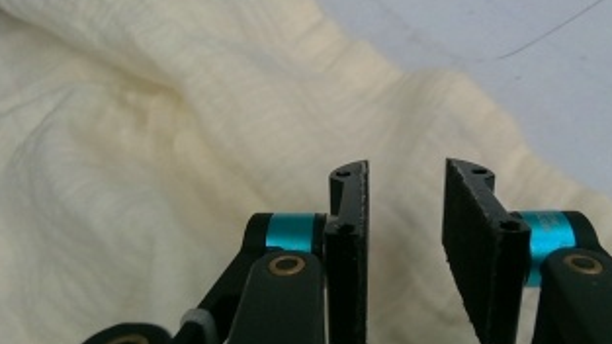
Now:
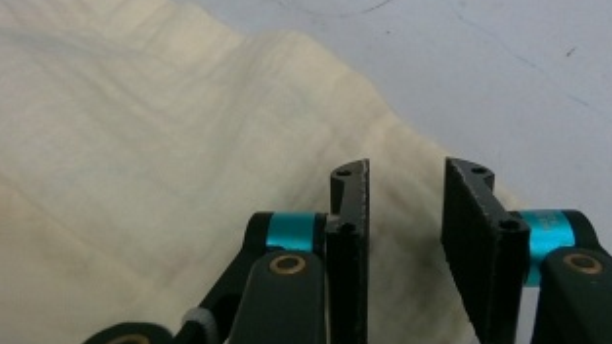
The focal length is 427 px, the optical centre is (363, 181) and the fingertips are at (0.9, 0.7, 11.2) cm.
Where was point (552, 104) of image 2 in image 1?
out of view
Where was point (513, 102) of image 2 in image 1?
out of view
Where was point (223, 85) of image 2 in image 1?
[390, 110]
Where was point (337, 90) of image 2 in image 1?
[487, 122]
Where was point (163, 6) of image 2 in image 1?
[339, 40]
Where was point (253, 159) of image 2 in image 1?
[423, 173]
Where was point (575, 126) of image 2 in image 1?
out of view
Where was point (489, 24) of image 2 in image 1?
[607, 77]
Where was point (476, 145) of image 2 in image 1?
[596, 178]
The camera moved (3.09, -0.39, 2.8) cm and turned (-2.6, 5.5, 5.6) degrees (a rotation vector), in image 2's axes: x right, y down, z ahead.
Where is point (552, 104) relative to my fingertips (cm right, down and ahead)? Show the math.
Match in image 1: out of view, so can't triangulate
Estimated depth ≈ 12.4 cm
Right of the camera = (x - centre x) × depth / focal length = (552 - 363) × 12.4 / 427 = 5.5 cm
Down from the camera = (y - centre y) × depth / focal length = (104 - 181) × 12.4 / 427 = -2.2 cm
From the fingertips = (right, down, depth) - fingertips = (5.5, -2.2, 12.4) - (0.9, 0.7, 11.2) = (4.6, -2.9, 1.2) cm
Between the fingers? no
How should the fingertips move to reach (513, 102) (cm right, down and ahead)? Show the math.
Match in image 1: out of view, so can't triangulate
Estimated depth ≈ 12.5 cm
Right of the camera = (x - centre x) × depth / focal length = (513 - 363) × 12.5 / 427 = 4.4 cm
Down from the camera = (y - centre y) × depth / focal length = (102 - 181) × 12.5 / 427 = -2.3 cm
From the fingertips = (right, down, depth) - fingertips = (4.4, -2.3, 12.5) - (0.9, 0.7, 11.2) = (3.5, -3.0, 1.3) cm
Between the fingers? no
